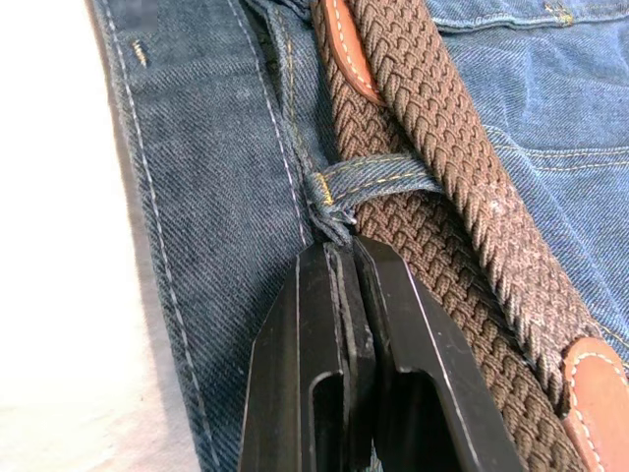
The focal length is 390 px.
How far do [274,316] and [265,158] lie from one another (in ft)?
0.162

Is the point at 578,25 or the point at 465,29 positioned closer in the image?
the point at 465,29

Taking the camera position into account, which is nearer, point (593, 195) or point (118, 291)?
point (118, 291)

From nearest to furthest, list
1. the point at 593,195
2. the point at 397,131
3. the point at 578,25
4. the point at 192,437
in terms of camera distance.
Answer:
the point at 192,437, the point at 397,131, the point at 593,195, the point at 578,25

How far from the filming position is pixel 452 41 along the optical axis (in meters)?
0.143

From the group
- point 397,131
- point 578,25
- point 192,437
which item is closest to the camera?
point 192,437

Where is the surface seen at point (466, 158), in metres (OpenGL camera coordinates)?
(0.038, 0.018, -0.100)

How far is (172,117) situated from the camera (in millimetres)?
100

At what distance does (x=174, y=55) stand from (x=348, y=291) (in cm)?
8.2

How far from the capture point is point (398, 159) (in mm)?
100

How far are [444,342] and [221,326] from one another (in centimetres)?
4.8

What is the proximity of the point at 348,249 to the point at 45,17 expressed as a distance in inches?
4.06

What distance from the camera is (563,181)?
13.8cm

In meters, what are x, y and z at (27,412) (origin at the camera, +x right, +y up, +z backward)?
(-0.056, -0.035, -0.075)

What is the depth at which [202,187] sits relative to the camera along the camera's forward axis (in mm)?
95

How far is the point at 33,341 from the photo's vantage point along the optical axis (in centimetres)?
7.9

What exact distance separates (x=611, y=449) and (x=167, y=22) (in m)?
0.151

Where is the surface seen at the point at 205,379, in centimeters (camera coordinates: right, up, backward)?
(-2.4, -3.1, -8.2)

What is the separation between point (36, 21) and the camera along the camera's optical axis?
0.104 meters

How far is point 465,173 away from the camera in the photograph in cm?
9.8

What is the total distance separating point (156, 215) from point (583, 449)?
106mm

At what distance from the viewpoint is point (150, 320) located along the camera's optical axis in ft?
0.285

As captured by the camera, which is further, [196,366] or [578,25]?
[578,25]
